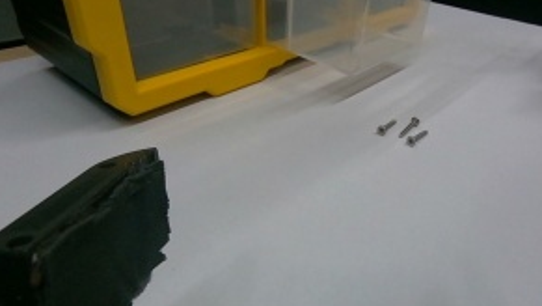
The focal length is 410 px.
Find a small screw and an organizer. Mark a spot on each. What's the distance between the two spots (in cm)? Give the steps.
Small screw: at (418, 137), depth ≈ 28.5 cm
Organizer: at (164, 12), depth ≈ 27.1 cm
Difference in the image plane ≈ 19.2 cm
Depth difference = 28.5 - 27.1 = 1.4 cm
Distance = √(difference in the image plane² + depth difference²) = √(19.2² + 1.4²) = 19.3 cm
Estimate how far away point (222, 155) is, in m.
0.253
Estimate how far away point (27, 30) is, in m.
0.327
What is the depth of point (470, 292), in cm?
18.3
